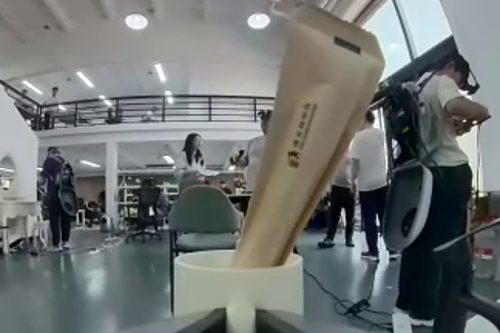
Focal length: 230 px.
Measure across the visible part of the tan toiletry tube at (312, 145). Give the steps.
True size ≈ 3.6 cm
Opposite edges: (266, 135), (343, 153)
Size in the image = √((343 − 266)² + (153 − 135)²) = 79 px
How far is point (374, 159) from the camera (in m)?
2.291
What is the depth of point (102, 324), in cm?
114.9
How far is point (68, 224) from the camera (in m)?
3.146
